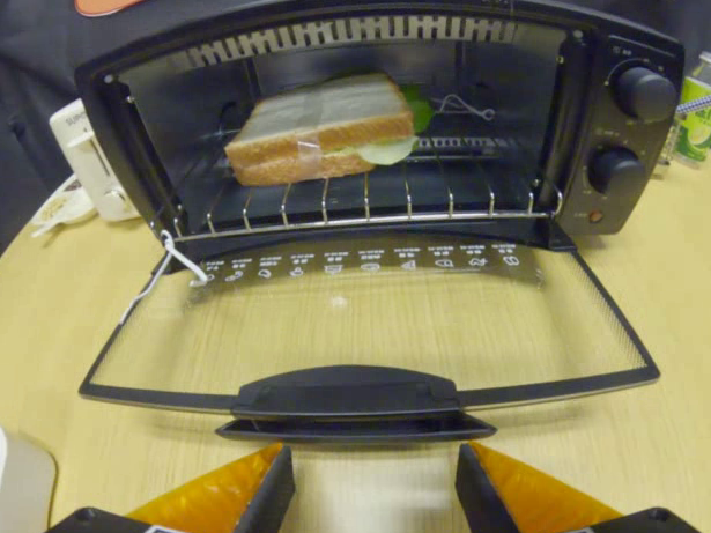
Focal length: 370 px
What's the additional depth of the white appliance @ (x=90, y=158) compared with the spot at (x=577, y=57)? 14.9 centimeters more distance.
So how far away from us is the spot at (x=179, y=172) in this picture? Estimated at 24.0 centimeters.
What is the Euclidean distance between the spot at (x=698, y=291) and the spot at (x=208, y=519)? The distance is about 37.8 centimeters.
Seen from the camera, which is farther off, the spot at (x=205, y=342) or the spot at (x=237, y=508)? the spot at (x=205, y=342)
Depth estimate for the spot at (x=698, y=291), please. The camera is 21.8 centimeters from the spot at (x=698, y=291).
